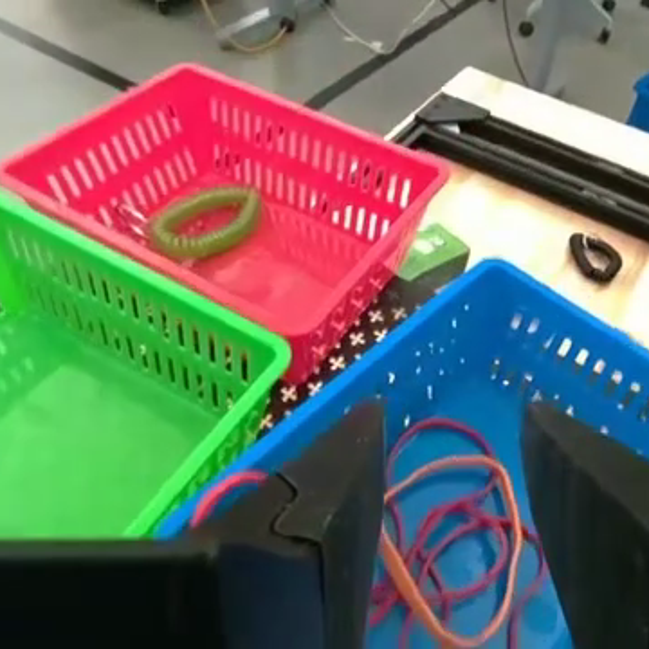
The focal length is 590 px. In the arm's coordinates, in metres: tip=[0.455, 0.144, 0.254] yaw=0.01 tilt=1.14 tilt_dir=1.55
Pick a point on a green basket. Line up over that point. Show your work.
Green basket: at (47, 386)
Going straight down, the gripper lands at: (414, 625)
Gap right in the image ≈ -0.147 m
Gap up in the image ≈ 0.085 m
Image right, in the arm's axes = (cos(yaw), sin(yaw)) = (cos(0.01), sin(0.01)) = (1.000, 0.010)
Image up, in the arm's axes = (-sin(yaw), cos(yaw)) = (-0.010, 1.000)
Move = gap right × image right + gap up × image up = -0.147 × (1.000, 0.010) + 0.085 × (-0.010, 1.000) = (-0.148, 0.084) m
Target = tip + move = (0.455, 0.144) + (-0.148, 0.084) = (0.307, 0.228) m
Distance to move = √((-0.148)² + 0.084²) = 0.170 m
Lined up before moving (within 0.02 m)? 0.170 ≥ 0.02, so no
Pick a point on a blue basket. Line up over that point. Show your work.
Blue basket: at (500, 345)
Going straight down, the gripper lands at: (414, 625)
Gap right in the image ≈ 0.034 m
Gap up in the image ≈ 0.099 m
Image right, in the arm's axes = (cos(yaw), sin(yaw)) = (cos(0.01), sin(0.01)) = (1.000, 0.010)
Image up, in the arm's axes = (-sin(yaw), cos(yaw)) = (-0.010, 1.000)
Move = gap right × image right + gap up × image up = 0.034 × (1.000, 0.010) + 0.099 × (-0.010, 1.000) = (0.033, 0.099) m
Target = tip + move = (0.455, 0.144) + (0.033, 0.099) = (0.488, 0.243) m
Distance to move = √(0.033² + 0.099²) = 0.104 m
Lined up before moving (within 0.02 m)? 0.104 ≥ 0.02, so no
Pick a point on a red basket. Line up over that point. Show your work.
Red basket: at (195, 132)
Going straight down, the gripper lands at: (414, 625)
Gap right in the image ≈ -0.114 m
Gap up in the image ≈ 0.222 m
Image right, in the arm's axes = (cos(yaw), sin(yaw)) = (cos(0.01), sin(0.01)) = (1.000, 0.010)
Image up, in the arm's axes = (-sin(yaw), cos(yaw)) = (-0.010, 1.000)
Move = gap right × image right + gap up × image up = -0.114 × (1.000, 0.010) + 0.222 × (-0.010, 1.000) = (-0.116, 0.221) m
Target = tip + move = (0.455, 0.144) + (-0.116, 0.221) = (0.339, 0.365) m
Distance to move = √((-0.116)² + 0.221²) = 0.250 m
Lined up before moving (within 0.02 m)? 0.250 ≥ 0.02, so no
